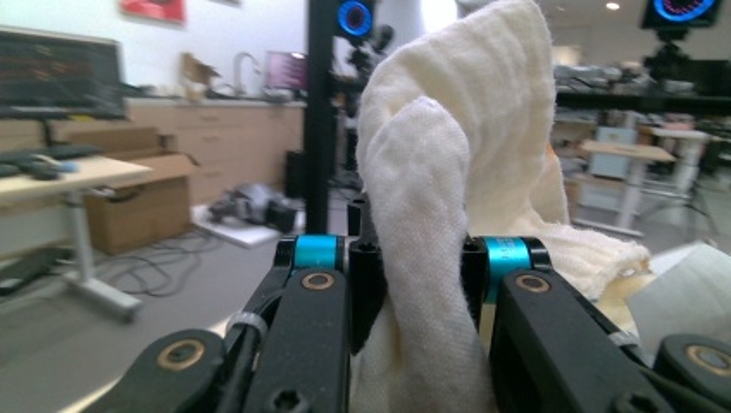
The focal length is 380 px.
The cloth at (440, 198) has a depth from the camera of 0.08 m.
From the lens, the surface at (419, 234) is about 0.08 m away.
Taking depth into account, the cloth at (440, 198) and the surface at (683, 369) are 0.05 m apart.
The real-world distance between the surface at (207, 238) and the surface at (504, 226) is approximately 2.52 m.
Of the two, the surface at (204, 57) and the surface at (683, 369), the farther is the surface at (204, 57).
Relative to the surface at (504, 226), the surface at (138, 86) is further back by 2.53 m.
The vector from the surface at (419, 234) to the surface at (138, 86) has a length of 3.21 m.
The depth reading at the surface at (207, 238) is 2.42 m.
